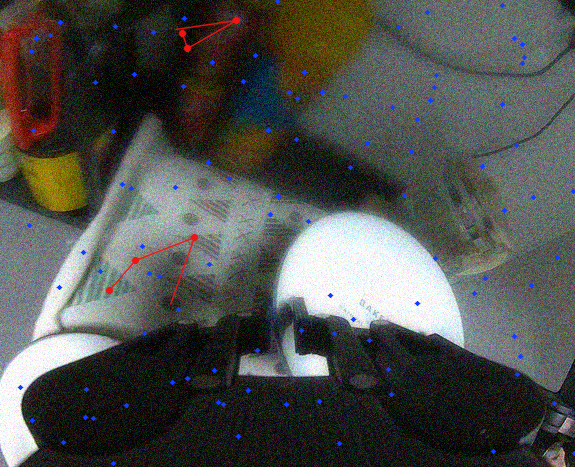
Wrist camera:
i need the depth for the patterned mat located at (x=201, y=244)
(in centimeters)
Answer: 26.7
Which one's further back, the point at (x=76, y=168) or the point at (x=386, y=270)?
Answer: point at (x=386, y=270)
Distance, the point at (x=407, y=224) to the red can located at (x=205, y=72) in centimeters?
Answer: 30.3
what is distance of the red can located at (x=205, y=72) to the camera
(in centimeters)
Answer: 22.0
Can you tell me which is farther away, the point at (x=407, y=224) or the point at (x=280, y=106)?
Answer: point at (x=407, y=224)
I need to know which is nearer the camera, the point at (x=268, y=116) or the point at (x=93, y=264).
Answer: point at (x=93, y=264)
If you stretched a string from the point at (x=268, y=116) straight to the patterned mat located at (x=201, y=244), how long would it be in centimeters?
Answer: 14.5
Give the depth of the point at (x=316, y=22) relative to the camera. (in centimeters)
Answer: 16.0
